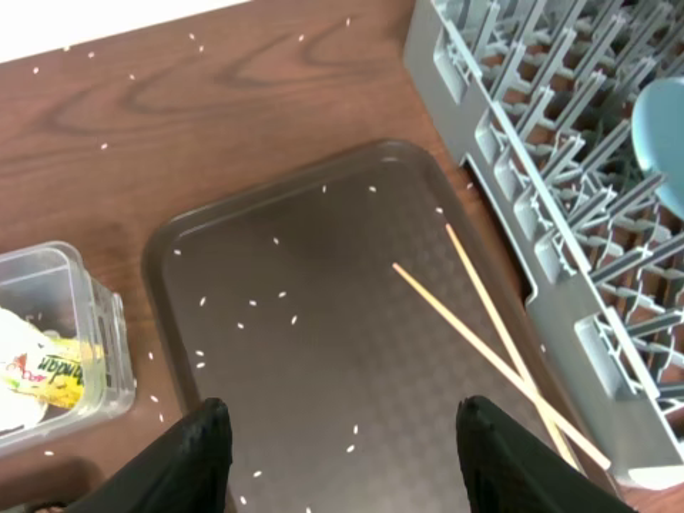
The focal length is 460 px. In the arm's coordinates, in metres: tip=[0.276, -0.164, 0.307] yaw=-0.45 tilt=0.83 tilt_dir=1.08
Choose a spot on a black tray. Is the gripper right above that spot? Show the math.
Black tray: pixel (368, 365)
Going straight down, the gripper lands at: (327, 433)
Offset right in the picture: about 0.033 m
Offset up in the picture: about 0.055 m
Picture right, in the arm's axes = (cos(yaw), sin(yaw)) = (cos(-0.45), sin(-0.45)) = (0.900, -0.435)
Picture up, in the arm's axes = (-sin(yaw), cos(yaw)) = (0.435, 0.900)
Move = offset right * picture right + offset up * picture up = 0.033 * (0.900, -0.435) + 0.055 * (0.435, 0.900) = (0.054, 0.035) m
New position = tip + move = (0.276, -0.164) + (0.054, 0.035) = (0.330, -0.129) m
Distance to move = sqrt(0.054^2 + 0.035^2) = 0.064 m
Lined up (within 0.02 m)? 0.064 >= 0.02, so no
